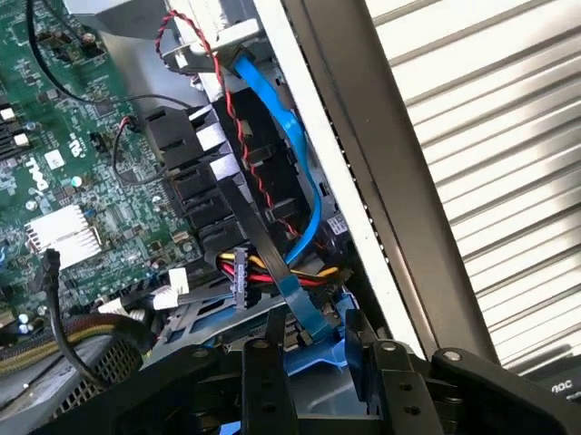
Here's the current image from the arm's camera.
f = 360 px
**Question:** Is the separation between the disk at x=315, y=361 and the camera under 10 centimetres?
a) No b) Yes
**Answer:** a

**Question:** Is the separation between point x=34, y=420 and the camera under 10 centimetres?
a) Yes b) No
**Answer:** b

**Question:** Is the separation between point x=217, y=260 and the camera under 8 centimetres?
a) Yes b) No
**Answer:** b

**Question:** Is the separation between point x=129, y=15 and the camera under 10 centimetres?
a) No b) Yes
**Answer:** a

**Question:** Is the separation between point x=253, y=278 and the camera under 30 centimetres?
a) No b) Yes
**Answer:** b

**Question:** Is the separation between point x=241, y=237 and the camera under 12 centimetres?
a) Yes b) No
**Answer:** b

